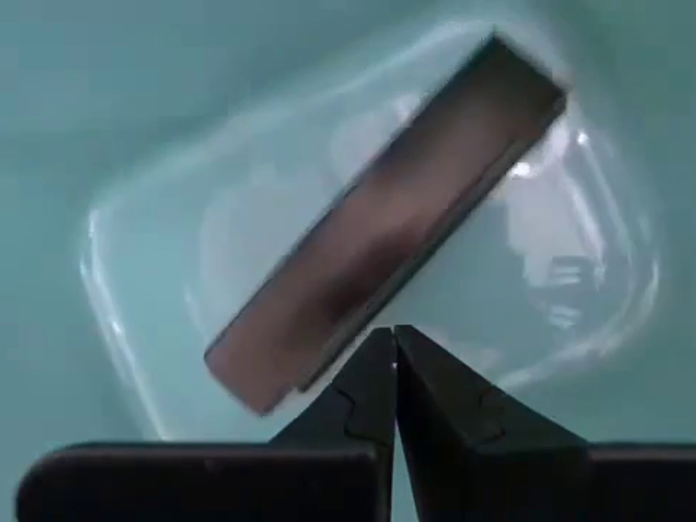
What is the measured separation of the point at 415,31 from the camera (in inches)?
7.41

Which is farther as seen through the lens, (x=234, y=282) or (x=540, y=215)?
(x=234, y=282)

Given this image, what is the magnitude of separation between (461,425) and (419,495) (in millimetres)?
28

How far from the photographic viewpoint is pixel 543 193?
0.593 ft

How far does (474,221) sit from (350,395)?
0.133 m

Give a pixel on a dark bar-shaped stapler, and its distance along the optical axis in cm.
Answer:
(380, 232), 15.5 cm

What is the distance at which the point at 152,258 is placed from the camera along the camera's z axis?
223 millimetres

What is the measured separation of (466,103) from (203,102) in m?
0.113

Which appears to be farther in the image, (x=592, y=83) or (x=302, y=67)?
(x=302, y=67)

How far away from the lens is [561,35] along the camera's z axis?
0.176 meters

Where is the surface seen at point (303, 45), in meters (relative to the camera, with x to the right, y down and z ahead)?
(-0.018, -0.087, 0.189)

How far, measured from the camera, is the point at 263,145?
20.6 cm

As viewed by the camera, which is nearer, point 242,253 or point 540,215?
point 540,215

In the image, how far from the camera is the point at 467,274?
0.189m

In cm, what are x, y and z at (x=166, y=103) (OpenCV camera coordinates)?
(-7.6, -6.6, 19.5)

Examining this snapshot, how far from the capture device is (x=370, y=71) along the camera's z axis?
0.634 ft

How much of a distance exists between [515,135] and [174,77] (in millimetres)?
132

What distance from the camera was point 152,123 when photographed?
0.661 feet
